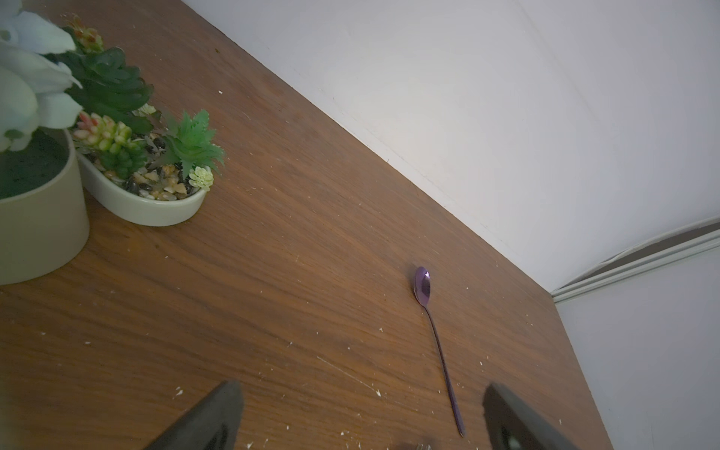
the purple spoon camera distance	41.5 cm
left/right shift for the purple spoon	right by 10.1 cm
